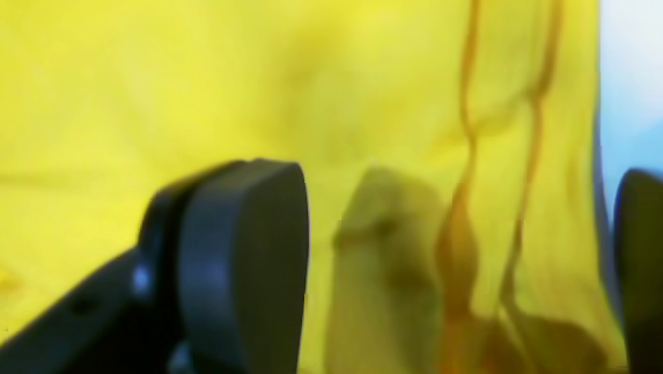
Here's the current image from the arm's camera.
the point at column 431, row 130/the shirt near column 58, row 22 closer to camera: The point at column 431, row 130
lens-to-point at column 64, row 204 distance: 173 mm
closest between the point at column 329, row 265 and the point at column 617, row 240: The point at column 617, row 240
